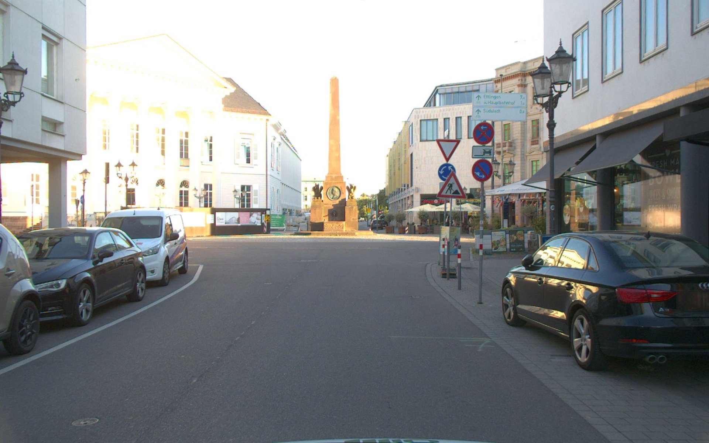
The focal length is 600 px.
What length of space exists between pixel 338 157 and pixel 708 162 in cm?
3434

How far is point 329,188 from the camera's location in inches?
1790

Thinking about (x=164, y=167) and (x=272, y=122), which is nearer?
(x=164, y=167)

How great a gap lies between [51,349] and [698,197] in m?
12.7

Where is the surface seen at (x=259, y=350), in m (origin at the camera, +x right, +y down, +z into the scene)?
(-1.19, 1.49, 7.03)

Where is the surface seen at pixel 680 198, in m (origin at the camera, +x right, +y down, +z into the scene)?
(7.47, -0.44, 13.93)

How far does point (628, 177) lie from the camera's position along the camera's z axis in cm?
1949

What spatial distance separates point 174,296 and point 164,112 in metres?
50.3

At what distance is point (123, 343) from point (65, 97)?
15914 millimetres

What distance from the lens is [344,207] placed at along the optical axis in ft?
149

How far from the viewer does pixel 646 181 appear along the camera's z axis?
15697mm

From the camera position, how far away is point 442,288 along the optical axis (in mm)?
13500

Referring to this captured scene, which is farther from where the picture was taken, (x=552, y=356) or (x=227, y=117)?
(x=227, y=117)

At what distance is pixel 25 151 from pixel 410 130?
5923 cm

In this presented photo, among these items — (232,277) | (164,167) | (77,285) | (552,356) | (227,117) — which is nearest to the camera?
(552,356)

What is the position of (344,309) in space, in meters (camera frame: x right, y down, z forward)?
(-0.27, 1.50, 10.22)

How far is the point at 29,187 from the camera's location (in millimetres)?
50494

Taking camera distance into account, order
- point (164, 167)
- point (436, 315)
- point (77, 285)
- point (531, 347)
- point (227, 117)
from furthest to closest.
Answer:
1. point (227, 117)
2. point (164, 167)
3. point (436, 315)
4. point (77, 285)
5. point (531, 347)

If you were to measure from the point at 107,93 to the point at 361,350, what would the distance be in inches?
2083

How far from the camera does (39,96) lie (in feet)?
62.2

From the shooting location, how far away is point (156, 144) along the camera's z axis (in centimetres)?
6138

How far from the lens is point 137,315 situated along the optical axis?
9.78 metres

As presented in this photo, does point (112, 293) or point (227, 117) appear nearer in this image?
point (112, 293)
